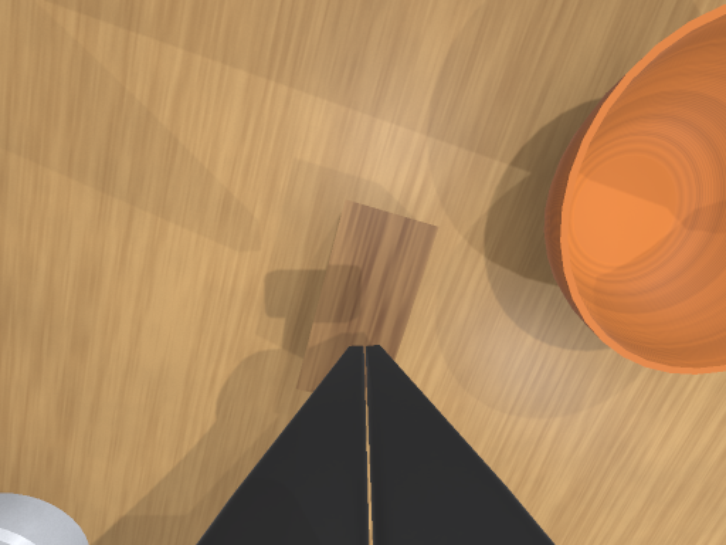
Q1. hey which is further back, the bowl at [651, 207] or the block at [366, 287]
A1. bowl

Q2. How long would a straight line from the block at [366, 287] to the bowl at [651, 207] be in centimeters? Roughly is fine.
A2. 16

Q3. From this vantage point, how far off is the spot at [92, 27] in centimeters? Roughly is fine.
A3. 12

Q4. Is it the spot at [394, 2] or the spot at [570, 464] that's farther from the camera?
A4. spot at [570, 464]

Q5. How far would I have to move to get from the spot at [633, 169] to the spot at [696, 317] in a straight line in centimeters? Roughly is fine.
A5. 8

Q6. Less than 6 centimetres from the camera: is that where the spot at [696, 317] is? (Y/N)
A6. N

